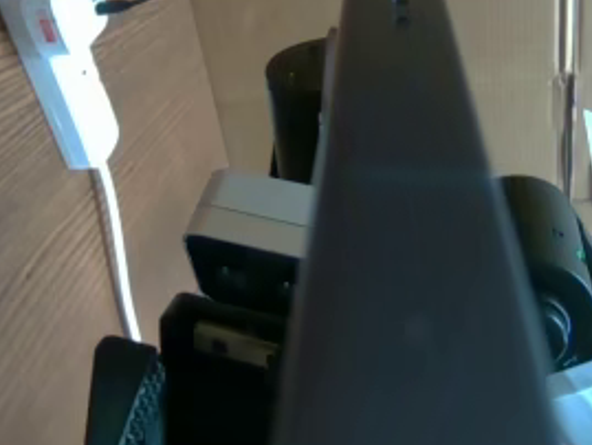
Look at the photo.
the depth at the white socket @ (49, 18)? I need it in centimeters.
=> The camera is 49.3 centimeters from the white socket @ (49, 18).
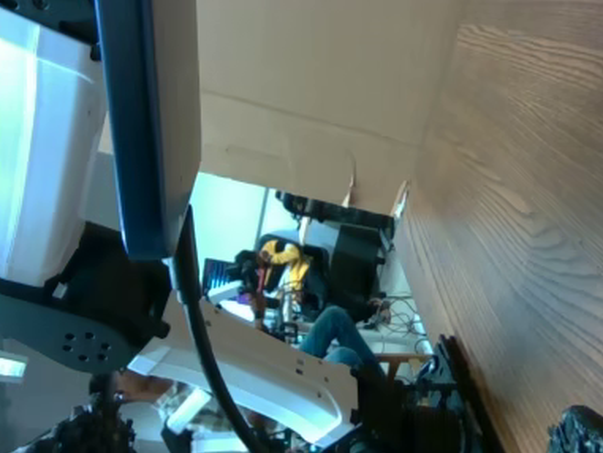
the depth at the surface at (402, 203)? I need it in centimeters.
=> The camera is 99.5 centimeters from the surface at (402, 203).
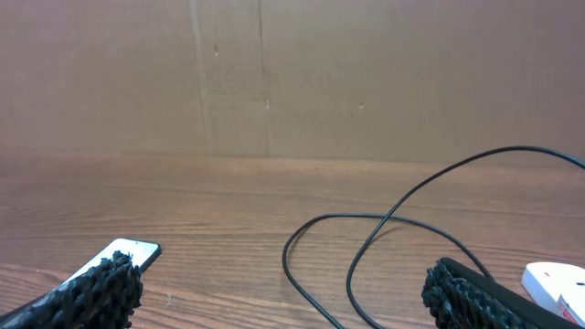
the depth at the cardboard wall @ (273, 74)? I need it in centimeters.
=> The camera is 59.3 centimeters from the cardboard wall @ (273, 74).
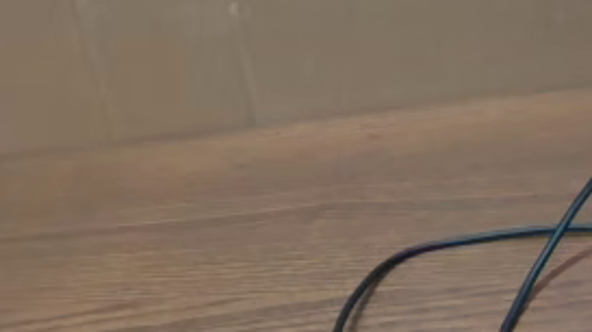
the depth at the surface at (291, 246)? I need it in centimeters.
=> The camera is 47.0 centimeters from the surface at (291, 246).
